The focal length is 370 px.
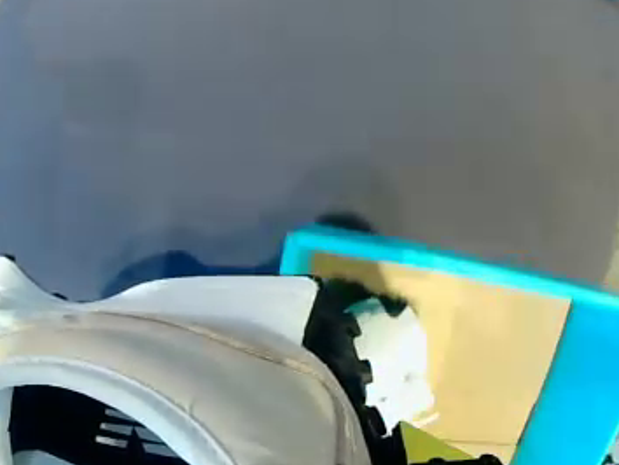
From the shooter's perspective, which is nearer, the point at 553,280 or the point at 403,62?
the point at 553,280

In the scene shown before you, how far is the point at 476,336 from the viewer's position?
0.338 m

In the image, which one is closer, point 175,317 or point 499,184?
point 175,317

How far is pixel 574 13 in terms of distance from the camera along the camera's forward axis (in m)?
0.302

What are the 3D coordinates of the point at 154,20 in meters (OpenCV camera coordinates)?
(-0.188, -0.252, 0.353)

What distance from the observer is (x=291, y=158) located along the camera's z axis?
35.0 cm

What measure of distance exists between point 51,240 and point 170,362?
426 mm

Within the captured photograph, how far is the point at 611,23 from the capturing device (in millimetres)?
295

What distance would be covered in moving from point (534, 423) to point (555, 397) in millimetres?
50

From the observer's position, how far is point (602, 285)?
324 millimetres

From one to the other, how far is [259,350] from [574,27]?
475 mm

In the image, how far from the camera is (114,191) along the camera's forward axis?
371mm

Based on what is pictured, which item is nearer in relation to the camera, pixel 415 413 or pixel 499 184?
pixel 415 413

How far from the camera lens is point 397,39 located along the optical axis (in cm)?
33.0

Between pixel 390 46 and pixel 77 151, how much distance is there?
14.37 inches

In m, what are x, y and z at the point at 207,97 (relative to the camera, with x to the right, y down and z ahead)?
(-0.108, -0.141, 0.353)

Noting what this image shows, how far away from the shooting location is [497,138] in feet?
1.077
